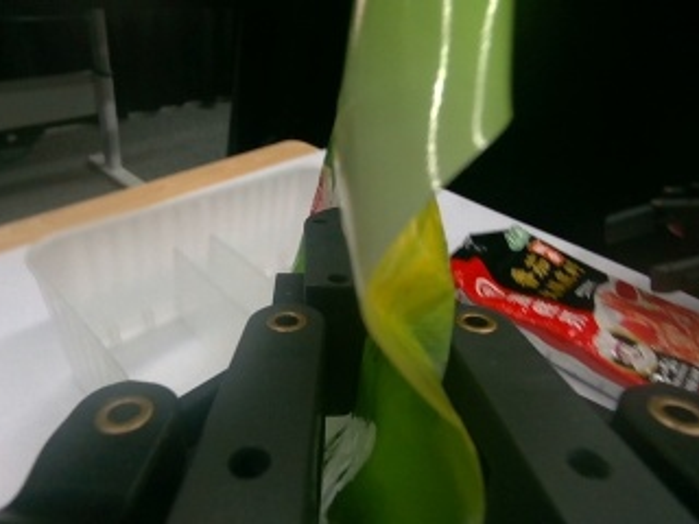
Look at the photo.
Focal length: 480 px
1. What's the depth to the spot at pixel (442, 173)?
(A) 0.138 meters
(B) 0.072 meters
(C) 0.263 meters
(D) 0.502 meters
(B) 0.072 meters
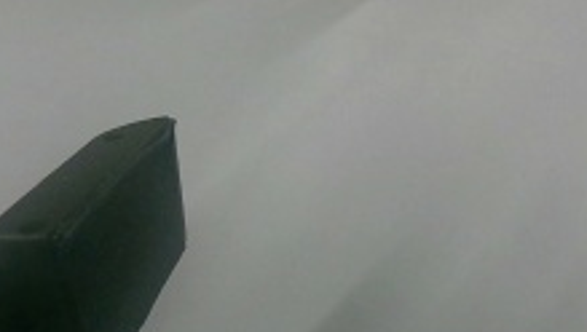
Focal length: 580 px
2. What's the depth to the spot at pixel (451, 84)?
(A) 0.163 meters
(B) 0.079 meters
(A) 0.163 meters
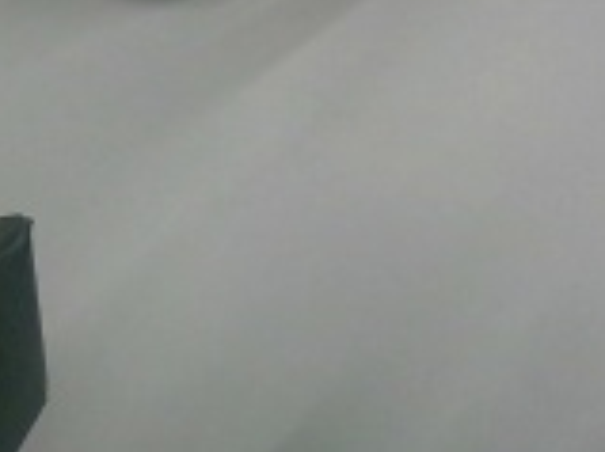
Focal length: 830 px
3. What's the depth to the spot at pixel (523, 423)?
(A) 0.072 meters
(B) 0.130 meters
(B) 0.130 meters
